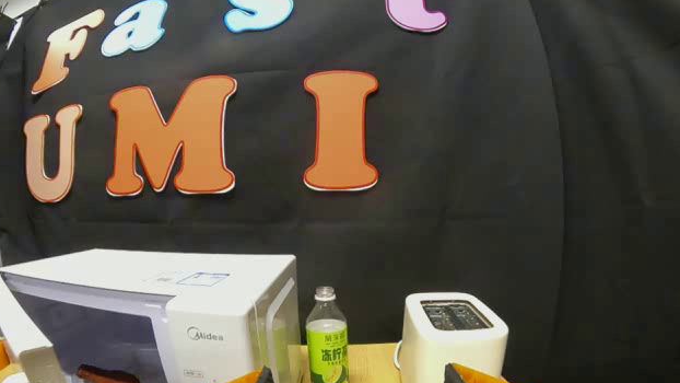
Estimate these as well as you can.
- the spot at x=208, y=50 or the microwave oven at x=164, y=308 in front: The microwave oven at x=164, y=308
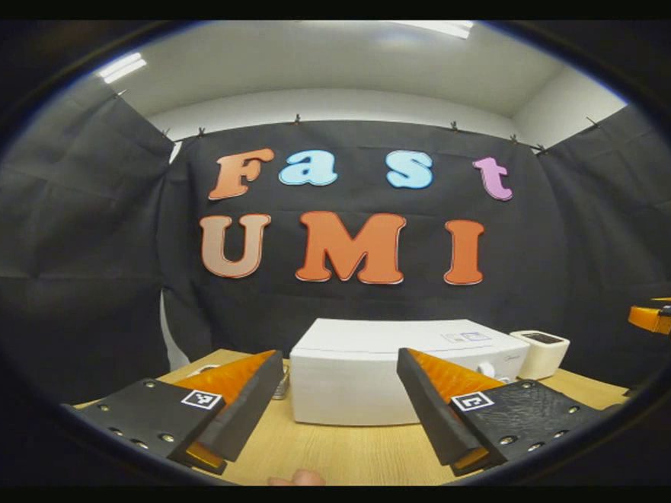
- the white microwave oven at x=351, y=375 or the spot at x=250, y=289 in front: The white microwave oven at x=351, y=375
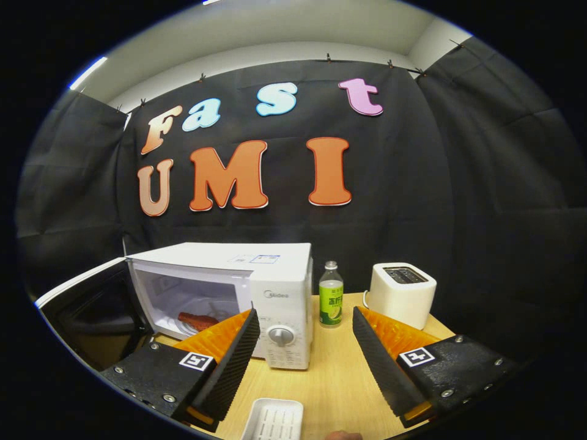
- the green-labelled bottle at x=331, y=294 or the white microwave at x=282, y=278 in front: The white microwave
